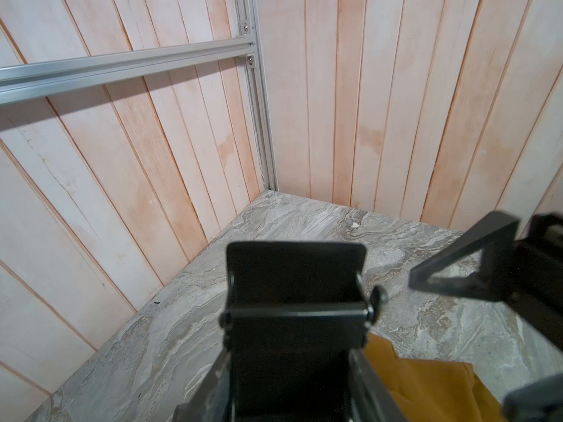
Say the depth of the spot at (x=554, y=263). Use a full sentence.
The spot at (x=554, y=263) appears at a camera distance of 14.1 cm.
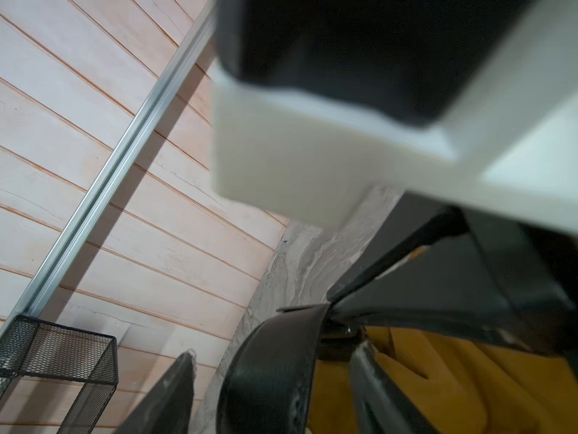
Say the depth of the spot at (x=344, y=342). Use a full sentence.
The spot at (x=344, y=342) appears at a camera distance of 12.9 cm.
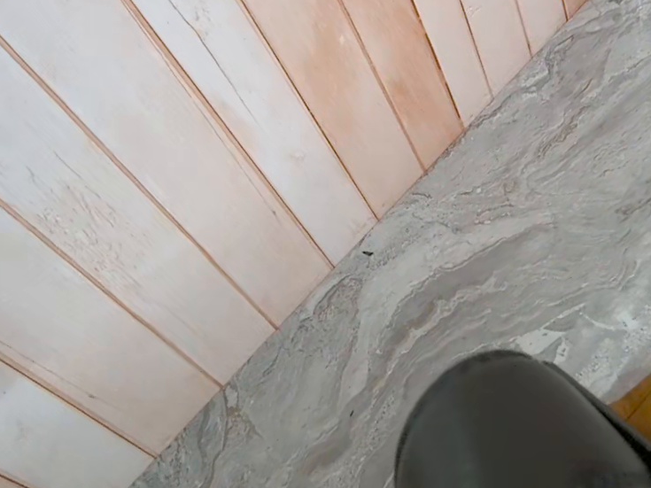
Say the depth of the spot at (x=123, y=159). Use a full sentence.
The spot at (x=123, y=159) appears at a camera distance of 45.1 cm.
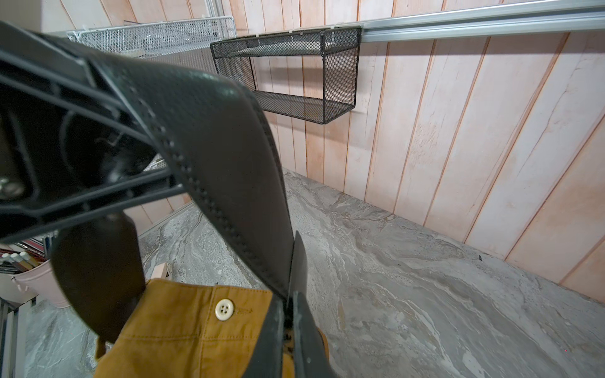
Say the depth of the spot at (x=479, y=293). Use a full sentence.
The spot at (x=479, y=293) appears at a camera distance of 36.8 cm.
